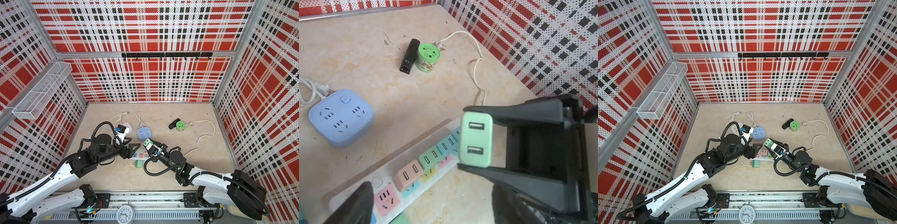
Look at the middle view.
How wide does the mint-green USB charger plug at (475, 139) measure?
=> Approximately 1.0 inches.
